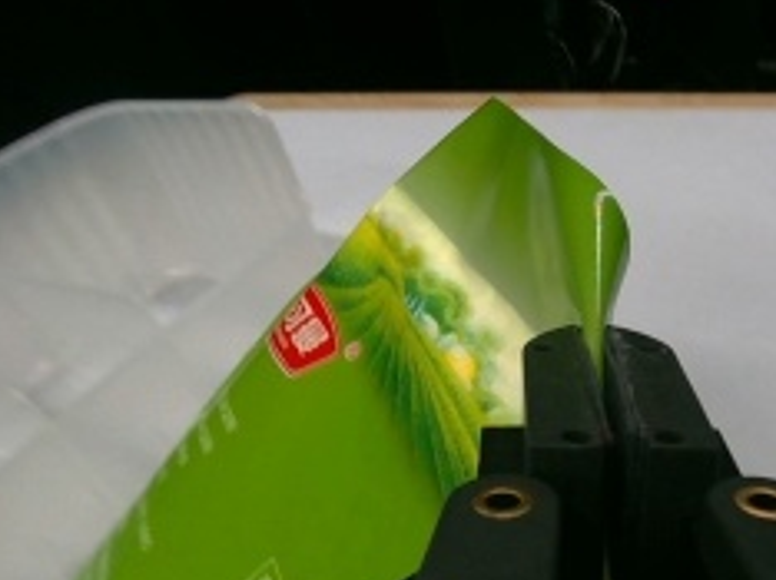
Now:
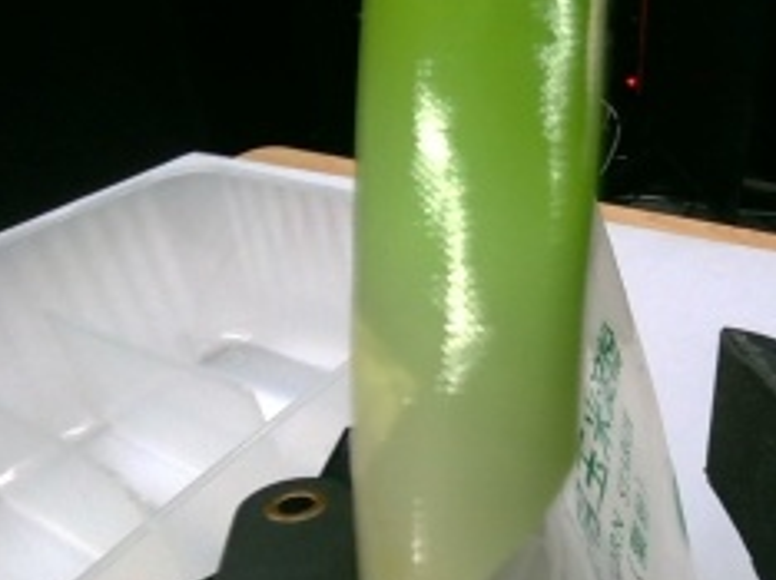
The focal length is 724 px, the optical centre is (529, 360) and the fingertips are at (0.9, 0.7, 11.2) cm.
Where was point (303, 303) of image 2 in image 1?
[230, 227]
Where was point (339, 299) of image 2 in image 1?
[261, 217]
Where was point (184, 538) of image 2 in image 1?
[87, 435]
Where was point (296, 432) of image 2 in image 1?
[199, 338]
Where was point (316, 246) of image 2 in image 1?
[227, 170]
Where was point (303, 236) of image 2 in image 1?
[212, 163]
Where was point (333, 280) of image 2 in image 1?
[250, 199]
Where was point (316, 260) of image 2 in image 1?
[230, 183]
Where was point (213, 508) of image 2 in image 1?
[113, 409]
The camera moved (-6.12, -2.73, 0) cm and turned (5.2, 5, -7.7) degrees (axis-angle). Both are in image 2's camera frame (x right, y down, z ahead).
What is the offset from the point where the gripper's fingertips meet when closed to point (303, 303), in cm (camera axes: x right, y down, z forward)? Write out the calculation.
In image 1: (230, 227)
Lens distortion: small
Corrected for the turn = (230, 227) rotated by (-5.2, -5, 7.7) degrees = (176, 246)
Shift in x = 176 − 303 = -127 px
Pixels from centre = 176 − 529 = -353 px
Depth = (focal length × move right − pixels from centre × move ahead) / shift = (724 × (-6.12) − (-353) × 0) / (-127) = (-4430.88 − 0) / (-127) = -4430.88 / (-127) = 34.9 cm
Right of the camera = (x − centre x) × depth / focal length = (303 − 529) × 34.9 / 724 = -10.9 cm
Down from the camera = (y − centre y) × depth / focal length = (303 − 360) × 34.9 / 724 = -2.7 cm
From the fingertips = (right, down, depth) − fingertips = (-10.9, -2.7, 34.9) − (0.9, 0.7, 11.2) = (-11.8, -3.4, 23.7) cm
If I closed now, would that point be between the fingertips? no
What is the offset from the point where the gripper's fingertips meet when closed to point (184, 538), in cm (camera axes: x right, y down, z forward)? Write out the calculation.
In image 1: (87, 435)
Lens distortion: small
Corrected for the turn = (87, 435) rotated by (-5.2, -5, 7.7) degrees = (-21, 440)
Shift in x = -21 − 184 = -205 px
Pixels from centre = -21 − 529 = -550 px
Depth = (focal length × move right − pixels from centre × move ahead) / shift = (724 × (-6.12) − (-550) × 0) / (-205) = (-4430.88 − 0) / (-205) = -4430.88 / (-205) = 21.6 cm
Right of the camera = (x − centre x) × depth / focal length = (184 − 529) × 21.6 / 724 = -10.3 cm
Down from the camera = (y − centre y) × depth / focal length = (538 − 360) × 21.6 / 724 = 5.3 cm
From the fingertips = (right, down, depth) − fingertips = (-10.3, 5.3, 21.6) − (0.9, 0.7, 11.2) = (-11.2, 4.6, 10.4) cm
If I closed now, would that point be between the fingertips? no
